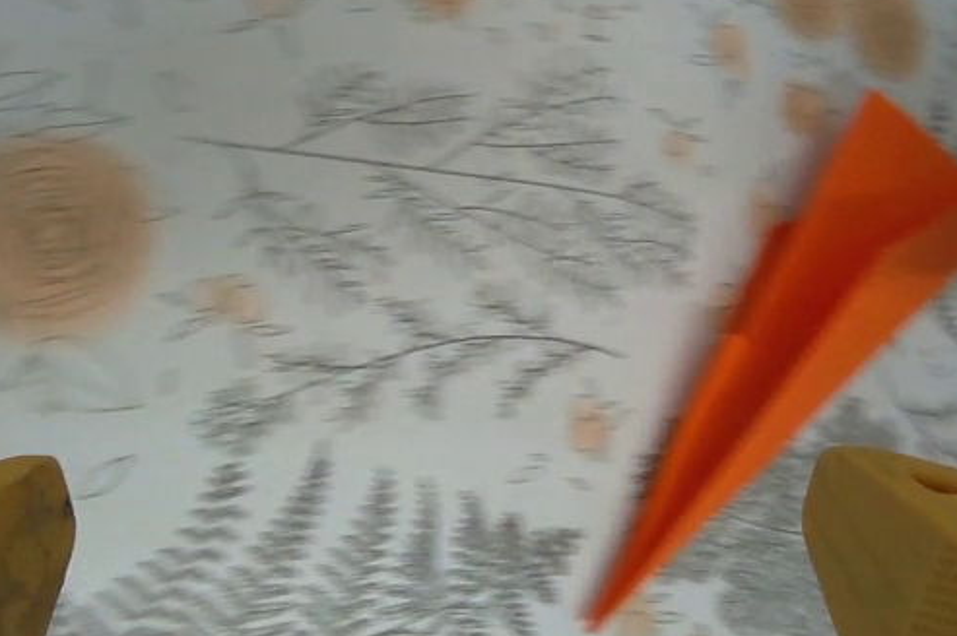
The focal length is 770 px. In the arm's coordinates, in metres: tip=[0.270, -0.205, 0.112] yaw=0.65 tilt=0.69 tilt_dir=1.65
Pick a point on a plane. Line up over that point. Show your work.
Plane: pixel (818, 322)
Going straight down, the gripper lands at: (269, 397)
Offset right in the picture ≈ 0.173 m
Offset up in the picture ≈ 0.013 m
Picture right, in the arm's axes = (cos(yaw), sin(yaw)) = (cos(0.65), sin(0.65)) = (0.796, 0.605)
Picture up, in the arm's axes = (-sin(yaw), cos(yaw)) = (-0.605, 0.796)
Move = offset right × picture right + offset up × picture up = 0.173 × (0.796, 0.605) + 0.013 × (-0.605, 0.796) = (0.130, 0.115) m
Goal = tip + move = (0.270, -0.205) + (0.130, 0.115) = (0.400, -0.090) m
Distance to move = √(0.130² + 0.115²) = 0.174 m
Lined up before the move (within 0.02 m)? 0.174 ≥ 0.02, so no
